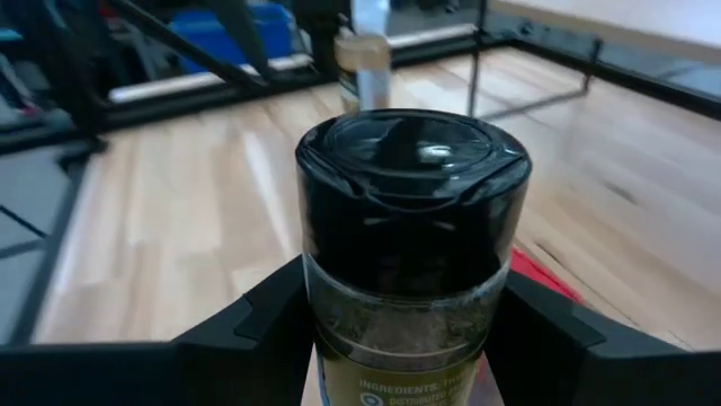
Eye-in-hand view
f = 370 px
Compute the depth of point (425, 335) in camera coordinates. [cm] Somewhere near 6.6 centimeters.
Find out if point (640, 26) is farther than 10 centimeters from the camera yes
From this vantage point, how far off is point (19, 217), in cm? 37.8 centimeters, roughly.
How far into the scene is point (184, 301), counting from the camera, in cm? Somewhere near 28.0 centimeters.
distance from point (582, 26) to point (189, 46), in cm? Somewhere around 47.1 centimeters.
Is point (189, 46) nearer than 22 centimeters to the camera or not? no
